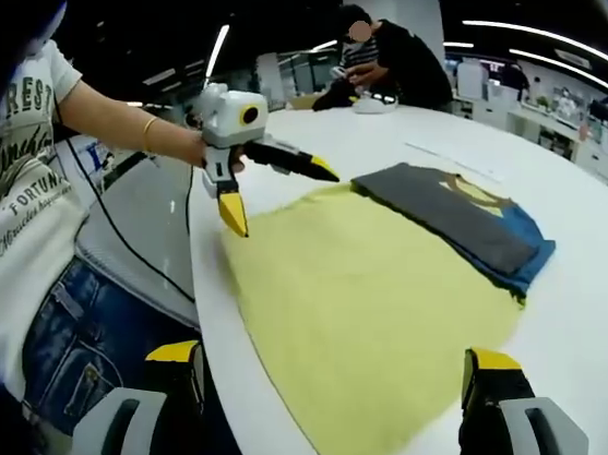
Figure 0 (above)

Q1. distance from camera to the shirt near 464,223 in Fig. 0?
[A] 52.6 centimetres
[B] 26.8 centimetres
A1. B

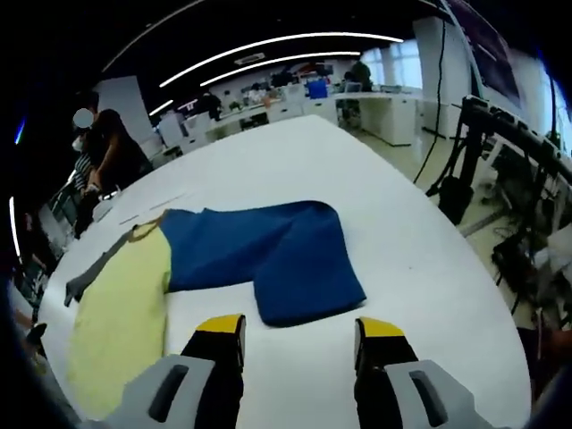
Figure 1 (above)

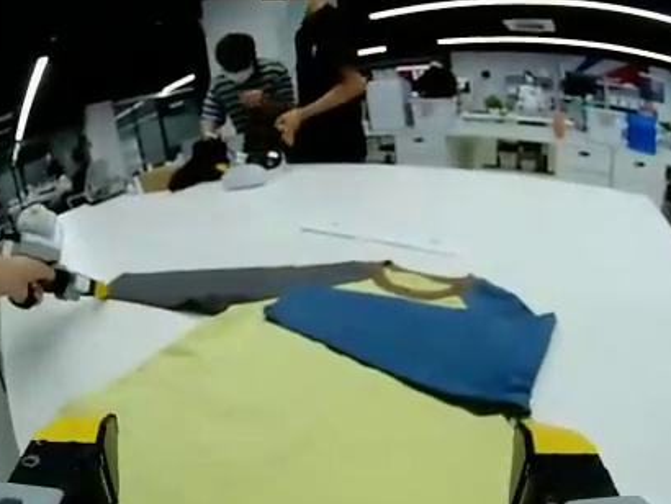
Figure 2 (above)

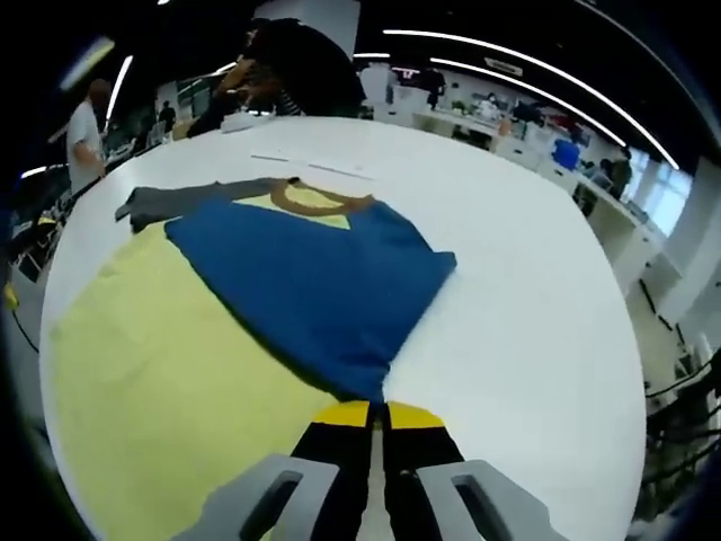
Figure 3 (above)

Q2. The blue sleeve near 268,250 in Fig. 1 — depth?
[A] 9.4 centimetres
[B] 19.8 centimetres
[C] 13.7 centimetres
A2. B

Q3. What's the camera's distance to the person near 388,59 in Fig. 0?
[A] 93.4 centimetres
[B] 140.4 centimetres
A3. A

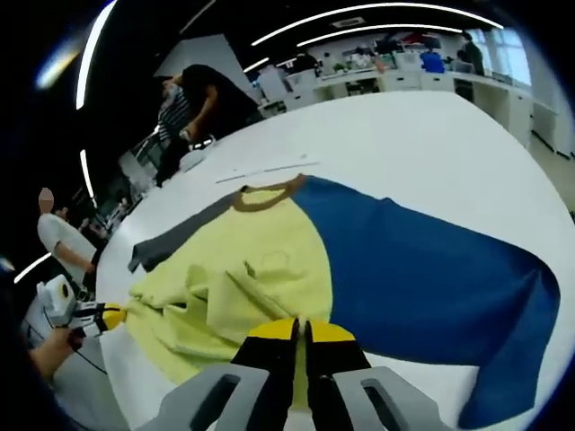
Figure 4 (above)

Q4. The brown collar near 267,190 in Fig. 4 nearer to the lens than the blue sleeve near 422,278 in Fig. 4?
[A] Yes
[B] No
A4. B

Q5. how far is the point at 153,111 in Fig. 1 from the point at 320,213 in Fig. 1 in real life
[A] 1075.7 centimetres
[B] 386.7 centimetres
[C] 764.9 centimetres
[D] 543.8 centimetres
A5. D

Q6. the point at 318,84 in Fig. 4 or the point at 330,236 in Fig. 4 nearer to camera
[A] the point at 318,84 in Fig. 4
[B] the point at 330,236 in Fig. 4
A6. B

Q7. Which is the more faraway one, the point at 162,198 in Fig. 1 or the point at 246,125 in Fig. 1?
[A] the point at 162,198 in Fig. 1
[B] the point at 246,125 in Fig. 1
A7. B

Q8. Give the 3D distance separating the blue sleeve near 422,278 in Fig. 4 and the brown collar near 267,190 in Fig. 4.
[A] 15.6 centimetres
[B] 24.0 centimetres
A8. B

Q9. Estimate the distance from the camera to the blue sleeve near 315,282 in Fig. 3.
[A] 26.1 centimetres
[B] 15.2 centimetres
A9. B

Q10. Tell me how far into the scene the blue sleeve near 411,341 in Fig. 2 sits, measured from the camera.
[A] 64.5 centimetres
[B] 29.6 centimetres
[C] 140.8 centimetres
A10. B

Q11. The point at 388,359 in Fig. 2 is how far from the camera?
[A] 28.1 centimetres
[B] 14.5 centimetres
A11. A

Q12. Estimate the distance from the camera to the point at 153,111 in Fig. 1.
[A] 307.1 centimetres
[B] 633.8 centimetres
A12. A

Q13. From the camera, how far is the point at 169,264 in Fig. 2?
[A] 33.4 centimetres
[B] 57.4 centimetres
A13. B

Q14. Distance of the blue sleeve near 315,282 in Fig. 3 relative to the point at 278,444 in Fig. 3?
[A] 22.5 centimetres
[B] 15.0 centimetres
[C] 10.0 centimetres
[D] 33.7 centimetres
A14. C

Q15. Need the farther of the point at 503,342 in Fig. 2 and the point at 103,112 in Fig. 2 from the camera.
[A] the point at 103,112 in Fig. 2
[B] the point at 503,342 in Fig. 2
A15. A

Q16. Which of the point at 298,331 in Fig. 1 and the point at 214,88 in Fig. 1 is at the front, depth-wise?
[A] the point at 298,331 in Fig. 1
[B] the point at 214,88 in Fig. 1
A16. A

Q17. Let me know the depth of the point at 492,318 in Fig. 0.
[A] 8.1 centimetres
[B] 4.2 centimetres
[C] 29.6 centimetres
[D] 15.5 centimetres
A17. D

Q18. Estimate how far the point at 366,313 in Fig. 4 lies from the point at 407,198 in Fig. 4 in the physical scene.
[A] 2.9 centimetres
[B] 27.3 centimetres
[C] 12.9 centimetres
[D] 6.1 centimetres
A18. C

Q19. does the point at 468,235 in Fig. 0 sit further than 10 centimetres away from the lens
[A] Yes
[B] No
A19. A

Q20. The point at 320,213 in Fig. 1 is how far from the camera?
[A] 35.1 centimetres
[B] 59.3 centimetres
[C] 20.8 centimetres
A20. C

